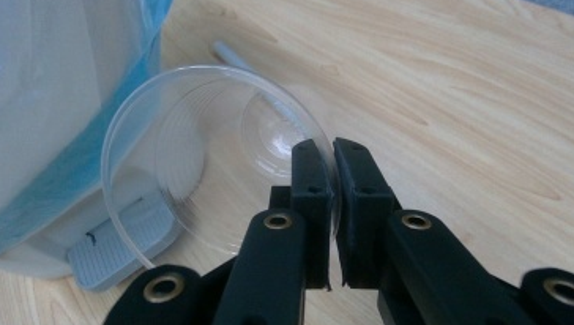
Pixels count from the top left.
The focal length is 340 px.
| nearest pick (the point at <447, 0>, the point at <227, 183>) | the point at <227, 183> |
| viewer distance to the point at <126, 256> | 21 centimetres |
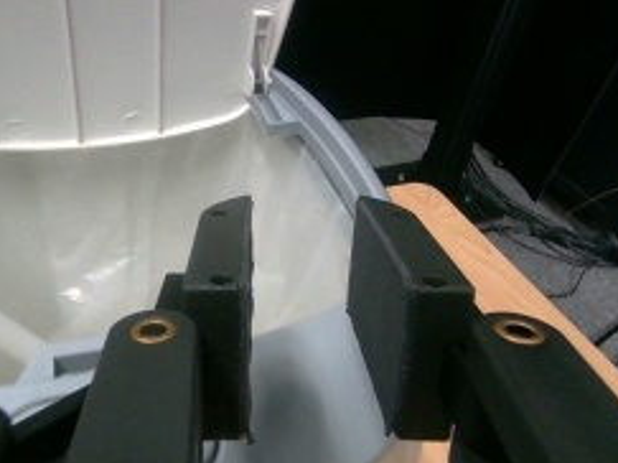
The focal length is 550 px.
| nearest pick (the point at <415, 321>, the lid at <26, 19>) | the point at <415, 321> |
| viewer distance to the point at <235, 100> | 23 centimetres |
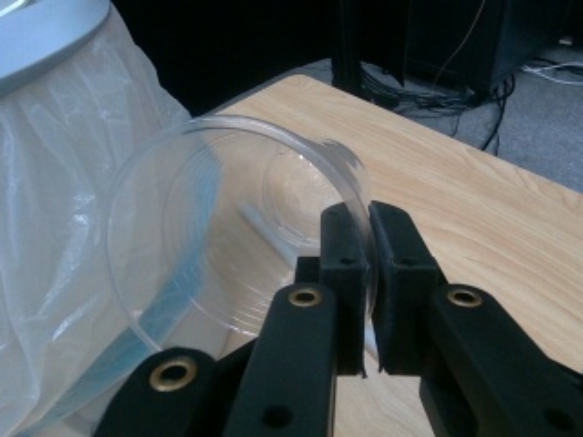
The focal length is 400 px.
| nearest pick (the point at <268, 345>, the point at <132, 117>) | the point at <268, 345> |
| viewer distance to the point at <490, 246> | 35 centimetres |
